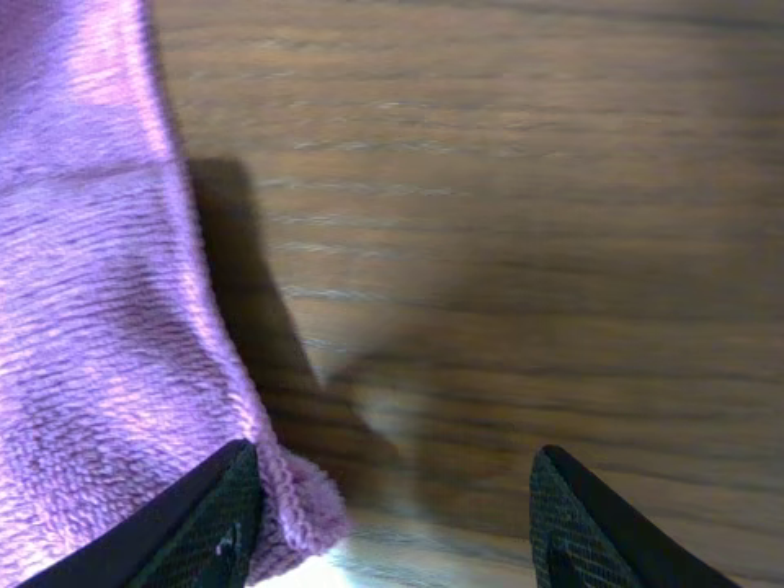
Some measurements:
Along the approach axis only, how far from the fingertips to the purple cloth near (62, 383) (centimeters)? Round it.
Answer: Approx. 1 centimeter
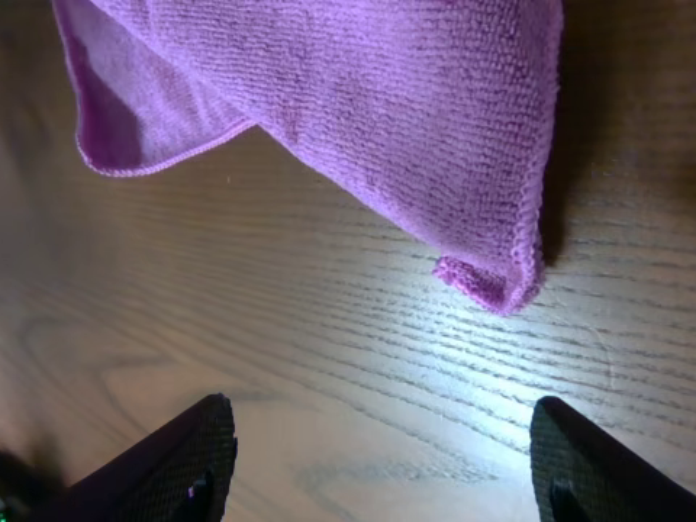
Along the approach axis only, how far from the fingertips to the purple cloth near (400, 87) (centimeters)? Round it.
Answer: Approx. 6 centimeters
